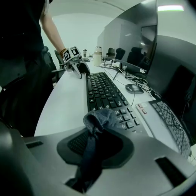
**Question:** Distance of the keyboard seen at (x=102, y=90) from the lens? Round it.
**Answer:** 22 cm

**Question:** How far does the dark cloth seen at (x=100, y=118) lie from the point of view of this shot? Round it.
**Answer:** 11 cm

**Question:** What's the as-the-crow-flies distance from the dark cloth seen at (x=100, y=118) to the spot at (x=54, y=125)? Round it.
**Answer:** 12 cm

